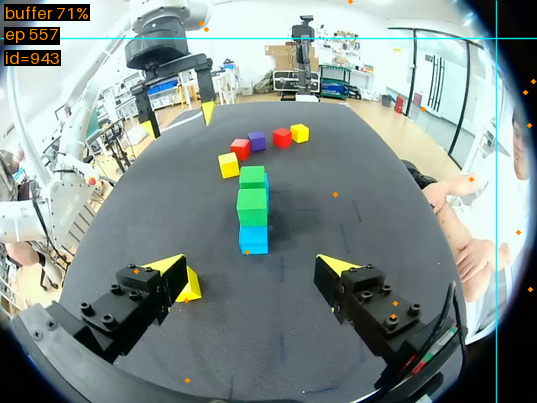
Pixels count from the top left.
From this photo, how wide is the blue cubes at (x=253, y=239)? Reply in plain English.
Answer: To grasp the blue cubes at (x=253, y=239), the gripper must open about 3.2 centimetres.
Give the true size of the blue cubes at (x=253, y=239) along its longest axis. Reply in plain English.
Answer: At full length, the blue cubes at (x=253, y=239) measure close to 10.6 centimetres.
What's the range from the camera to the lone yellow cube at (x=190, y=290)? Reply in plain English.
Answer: The image puts the lone yellow cube at (x=190, y=290) at a depth of 14.5 centimetres.
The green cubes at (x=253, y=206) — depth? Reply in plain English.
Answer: The depth of the green cubes at (x=253, y=206) is 17.6 centimetres.
